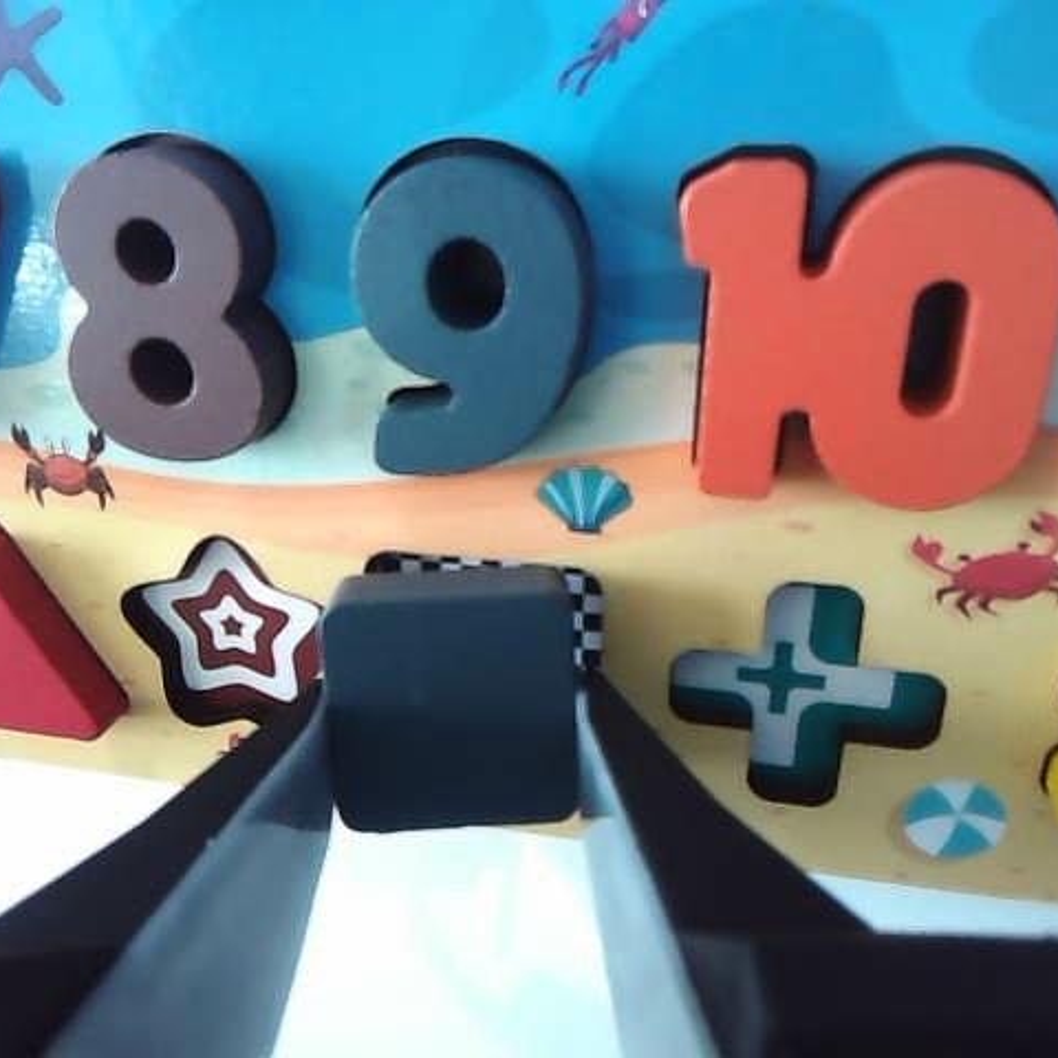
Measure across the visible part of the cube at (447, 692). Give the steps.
Real size ≈ 3.1 cm
Edges: (322, 692), (578, 692)
Size in the image = 578 − 322 = 256 px
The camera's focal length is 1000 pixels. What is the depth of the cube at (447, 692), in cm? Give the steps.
Depth = focal length × real size ÷ size in the image = 1000 × 3.1 ÷ 256 = 12.1 cm
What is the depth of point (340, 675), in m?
0.122
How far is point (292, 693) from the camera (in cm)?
15.6
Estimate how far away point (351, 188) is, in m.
0.119
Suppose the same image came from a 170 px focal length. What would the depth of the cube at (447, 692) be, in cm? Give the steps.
Depth = focal length × real size ÷ size in the image = 170 × 3.1 ÷ 256 = 2.1 cm
